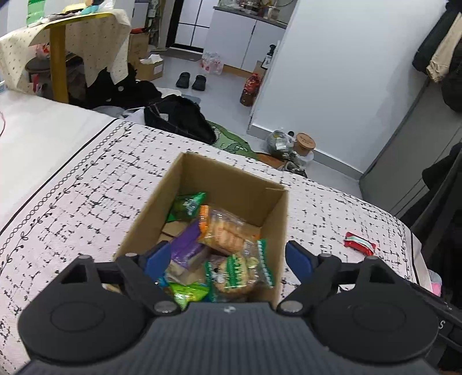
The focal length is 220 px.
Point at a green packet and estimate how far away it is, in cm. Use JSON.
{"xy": [185, 207], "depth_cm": 29.7}
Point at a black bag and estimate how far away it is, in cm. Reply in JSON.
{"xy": [177, 115], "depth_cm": 98.6}
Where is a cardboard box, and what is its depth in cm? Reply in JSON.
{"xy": [259, 201], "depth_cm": 31.1}
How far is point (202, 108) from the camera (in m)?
1.500
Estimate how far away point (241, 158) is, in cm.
45.5
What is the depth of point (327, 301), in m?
0.058
